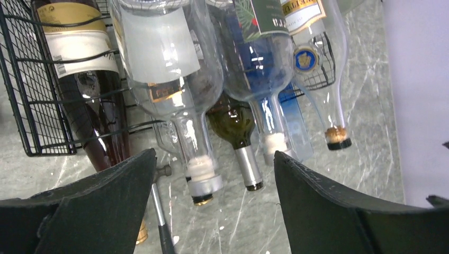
**I want to add a text label beside the black handle at (165, 231) on its side away from the gripper. Should it go to the left or right of the black handle at (165, 231)?**
Left.

**Reading the picture upward from its lower edge, which comes last, the black handle at (165, 231) or the bottle at (230, 115)?**
The bottle.

**Could a small leftward step, from the camera's view, help line the gripper up with the black handle at (165, 231)?**
Yes.

